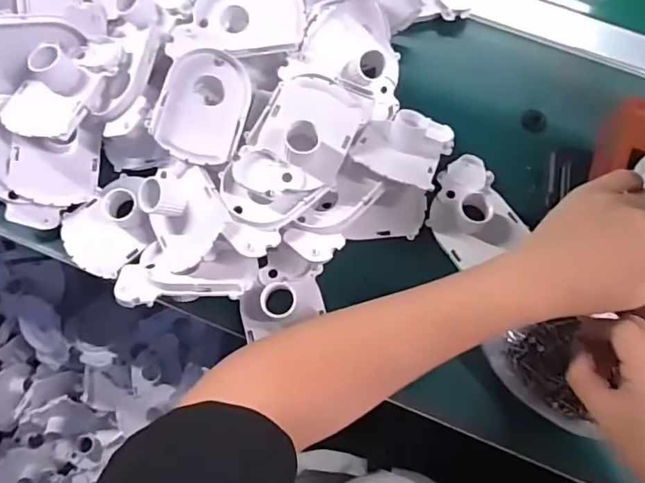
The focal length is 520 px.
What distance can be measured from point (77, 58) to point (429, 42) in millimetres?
315

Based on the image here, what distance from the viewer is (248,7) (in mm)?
416

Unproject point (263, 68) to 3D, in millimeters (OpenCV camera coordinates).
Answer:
(-51, -149, 445)

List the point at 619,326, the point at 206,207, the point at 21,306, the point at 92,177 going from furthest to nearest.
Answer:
the point at 21,306 → the point at 92,177 → the point at 206,207 → the point at 619,326

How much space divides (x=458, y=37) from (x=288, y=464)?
399 mm

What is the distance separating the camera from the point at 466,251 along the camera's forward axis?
42.0 cm

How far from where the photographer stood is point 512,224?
42.7 cm

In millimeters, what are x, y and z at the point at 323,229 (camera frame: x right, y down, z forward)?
(0, -9, 390)

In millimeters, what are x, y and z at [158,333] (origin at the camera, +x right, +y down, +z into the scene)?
(-214, 121, 682)

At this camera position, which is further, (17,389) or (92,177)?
(17,389)

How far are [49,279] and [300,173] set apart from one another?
48.9cm

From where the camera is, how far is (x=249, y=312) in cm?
41.0

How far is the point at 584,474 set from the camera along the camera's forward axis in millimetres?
385

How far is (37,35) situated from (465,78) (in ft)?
1.21

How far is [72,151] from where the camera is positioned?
42.9 centimetres

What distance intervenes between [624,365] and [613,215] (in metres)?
0.09

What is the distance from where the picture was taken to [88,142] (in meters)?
0.43

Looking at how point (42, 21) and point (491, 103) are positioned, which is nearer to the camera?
point (42, 21)

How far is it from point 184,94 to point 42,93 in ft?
0.40

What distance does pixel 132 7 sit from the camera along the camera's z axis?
420 mm

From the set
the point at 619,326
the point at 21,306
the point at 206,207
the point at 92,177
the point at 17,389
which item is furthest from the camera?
the point at 17,389

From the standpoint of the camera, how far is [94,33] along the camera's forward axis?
1.397 feet

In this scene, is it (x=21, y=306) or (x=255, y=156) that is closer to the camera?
(x=255, y=156)
